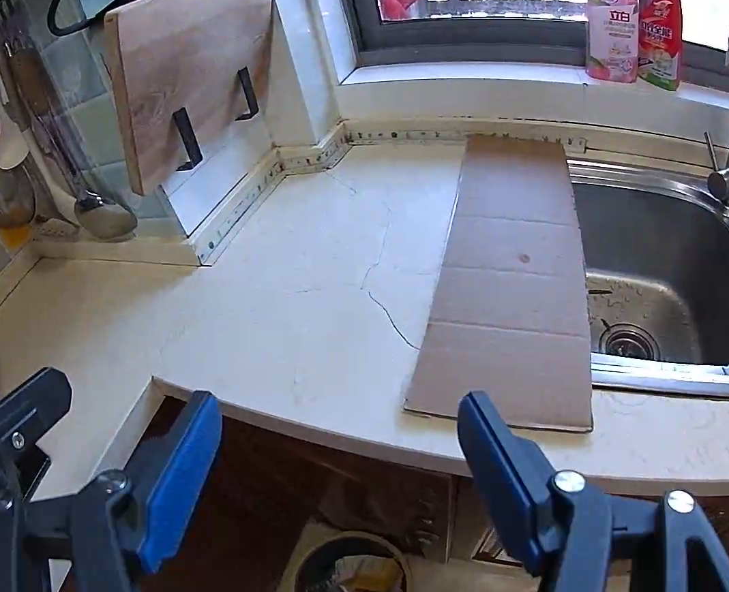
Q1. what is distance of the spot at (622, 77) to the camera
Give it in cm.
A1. 53.0

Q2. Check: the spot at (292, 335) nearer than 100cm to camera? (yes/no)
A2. Yes.

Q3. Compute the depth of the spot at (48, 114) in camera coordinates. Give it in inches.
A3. 15.8

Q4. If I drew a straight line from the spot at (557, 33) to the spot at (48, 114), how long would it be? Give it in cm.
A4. 85.3

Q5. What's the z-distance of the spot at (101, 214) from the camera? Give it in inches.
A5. 20.5

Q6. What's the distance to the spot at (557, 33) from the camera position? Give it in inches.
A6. 23.9

